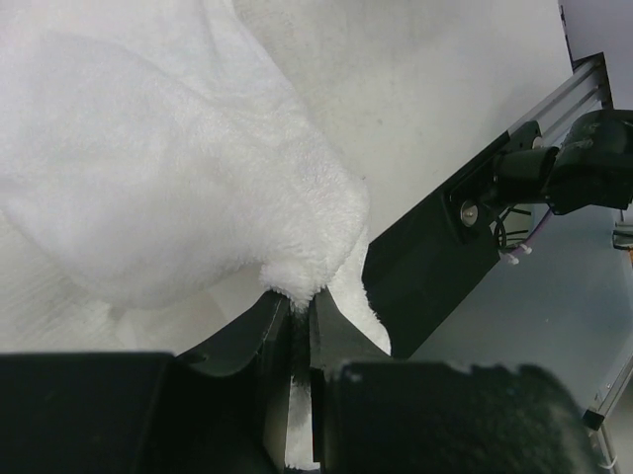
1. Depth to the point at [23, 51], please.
21.5 cm
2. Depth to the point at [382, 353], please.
7.8 cm
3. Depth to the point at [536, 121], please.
49.7 cm
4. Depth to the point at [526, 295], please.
52.5 cm
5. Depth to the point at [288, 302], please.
11.3 cm
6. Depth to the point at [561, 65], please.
53.5 cm
